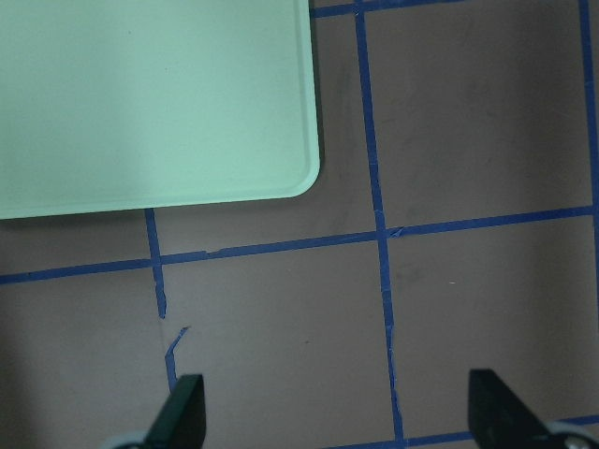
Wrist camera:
**Question:** camera to the spot at pixel (346, 53) distance pls
Answer in a sentence.
**Answer:** The spot at pixel (346, 53) is at a depth of 453 mm.

**Question:** i need the depth for the spot at pixel (555, 159)
Answer in a sentence.
**Answer:** From the lens, the spot at pixel (555, 159) is about 470 mm away.

**Question:** Give me the depth of the spot at pixel (534, 390). Answer in a sentence.
**Answer:** Seen from the camera, the spot at pixel (534, 390) lies at a depth of 498 mm.

**Question:** depth from camera for the spot at pixel (18, 330)
Answer in a sentence.
**Answer:** The image puts the spot at pixel (18, 330) at a depth of 473 mm.

